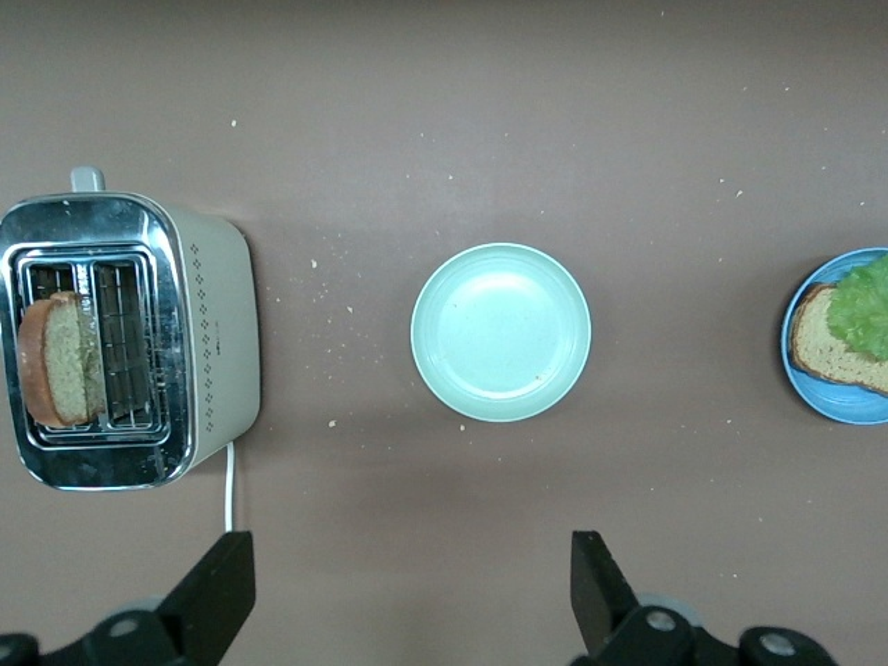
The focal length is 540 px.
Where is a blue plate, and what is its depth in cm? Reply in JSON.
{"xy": [501, 326], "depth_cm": 61.1}
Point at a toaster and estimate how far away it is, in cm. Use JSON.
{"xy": [161, 274], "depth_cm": 43.1}
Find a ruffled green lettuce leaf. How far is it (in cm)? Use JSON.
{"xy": [858, 304], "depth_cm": 57.1}
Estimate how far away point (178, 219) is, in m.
0.452
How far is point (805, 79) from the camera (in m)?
0.588
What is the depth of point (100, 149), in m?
0.597
